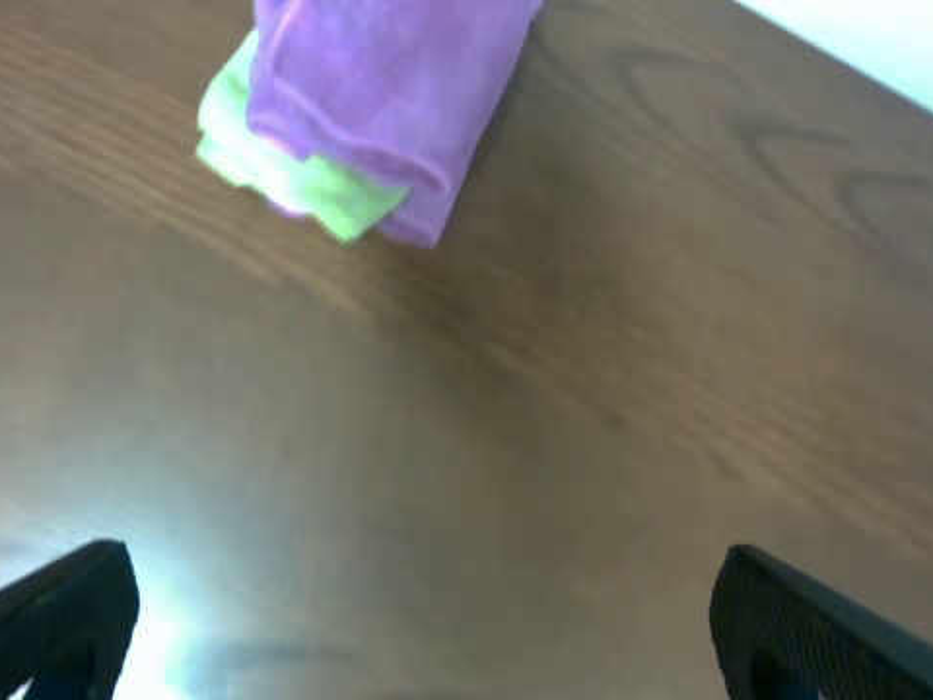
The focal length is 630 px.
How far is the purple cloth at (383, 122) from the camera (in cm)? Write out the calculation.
Real size: about 12.5 cm
Endpoints: (247, 122), (486, 122)
Apparent size = 486 - 247 = 239 px
Distance from the camera = focal length * real size / apparent size = 630 * 12.5 / 239 = 32.9 cm
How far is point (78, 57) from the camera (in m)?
0.37
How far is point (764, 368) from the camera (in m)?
0.45
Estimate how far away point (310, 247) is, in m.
0.39
